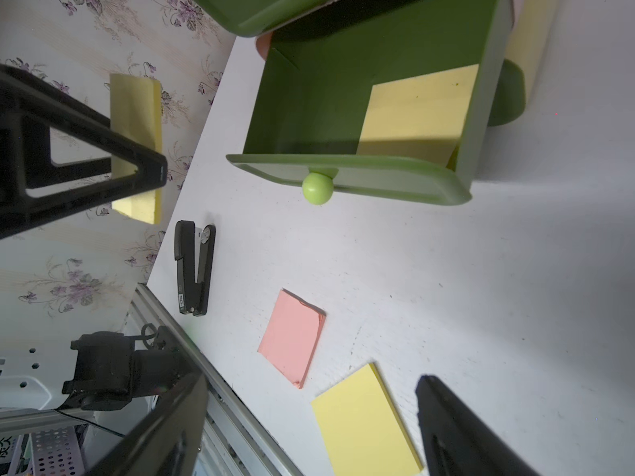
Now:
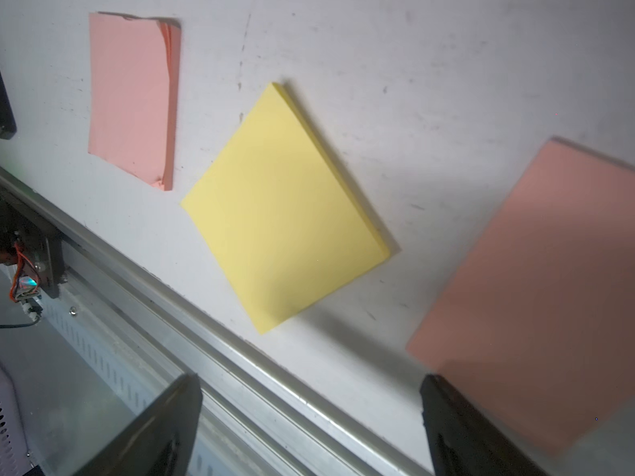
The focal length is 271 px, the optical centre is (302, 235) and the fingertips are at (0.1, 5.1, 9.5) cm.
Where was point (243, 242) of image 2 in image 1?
[342, 437]
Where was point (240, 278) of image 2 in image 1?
[337, 461]
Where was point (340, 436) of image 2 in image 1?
out of view
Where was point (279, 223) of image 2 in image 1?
[364, 434]
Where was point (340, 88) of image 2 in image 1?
[399, 375]
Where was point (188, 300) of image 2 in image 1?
[294, 463]
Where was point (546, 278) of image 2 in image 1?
out of view
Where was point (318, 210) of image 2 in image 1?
[386, 434]
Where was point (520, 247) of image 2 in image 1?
out of view
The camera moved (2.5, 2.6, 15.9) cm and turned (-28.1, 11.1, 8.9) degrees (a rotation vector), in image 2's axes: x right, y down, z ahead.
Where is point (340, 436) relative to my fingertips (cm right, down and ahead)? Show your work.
Match in image 1: out of view, so can't triangulate
Depth by eye ≈ 12.9 cm
Right of the camera ≈ 1.8 cm
Down from the camera ≈ 8.9 cm
Offset = (right, down, depth) - fingertips = (1.8, 8.9, 12.9) - (0.1, 5.1, 9.5) = (1.7, 3.8, 3.4) cm
If I closed now, would that point be between the fingertips? no
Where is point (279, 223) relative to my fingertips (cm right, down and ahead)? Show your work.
Match in image 1: (364, 434)
Lens distortion: small, but non-square pixels can throw off triangulation
Depth by eye ≈ 11.9 cm
Right of the camera = (x - centre x) · depth / focal length = (279 - 302) · 11.9 / 271 = -1.0 cm
Down from the camera = (y - centre y) · depth / focal length = (223 - 235) · 11.9 / 271 = -0.5 cm
Offset = (right, down, depth) - fingertips = (-1.0, -0.5, 11.9) - (0.1, 5.1, 9.5) = (-1.1, -5.6, 2.4) cm
If I closed now, would that point be between the fingertips? no
